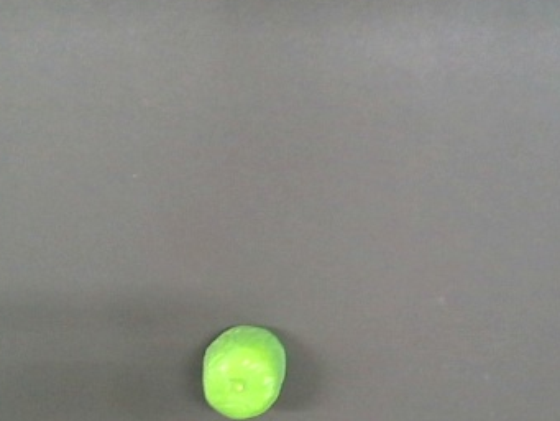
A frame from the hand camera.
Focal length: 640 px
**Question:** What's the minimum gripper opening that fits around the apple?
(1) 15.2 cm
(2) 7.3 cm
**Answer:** (2)

